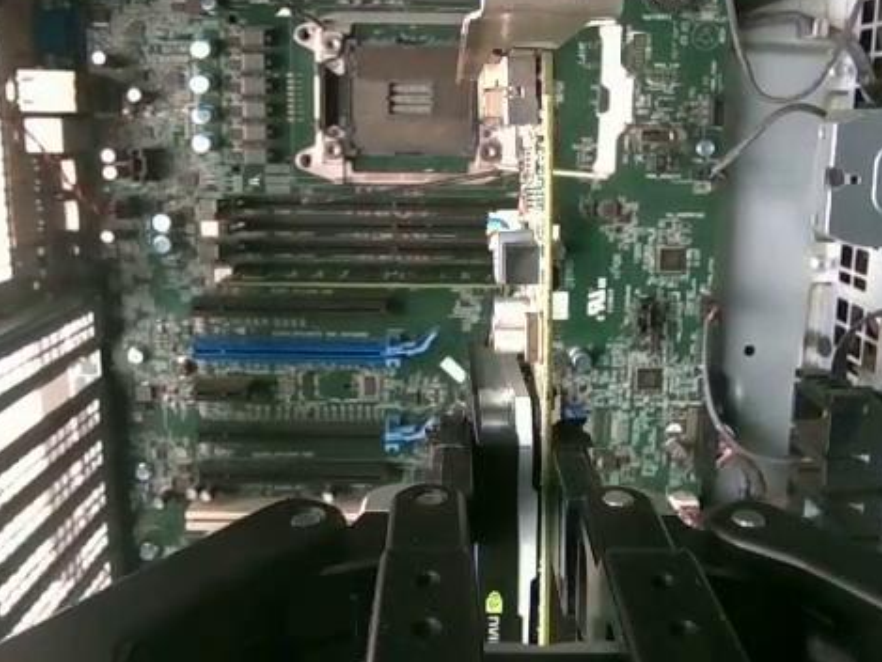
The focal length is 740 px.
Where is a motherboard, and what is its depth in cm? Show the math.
Location: (343, 219)
Edges: (101, 232), (710, 160)
Size in the image = sqrt((710 - 101)**2 + (232 - 160)**2) = 613 px
True size ~ 27.9 cm
Depth = focal length * true size / size in the image = 740 * 27.9 / 613 = 33.7 cm
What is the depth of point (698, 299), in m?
0.35
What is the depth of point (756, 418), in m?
0.37
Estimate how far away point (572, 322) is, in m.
0.35
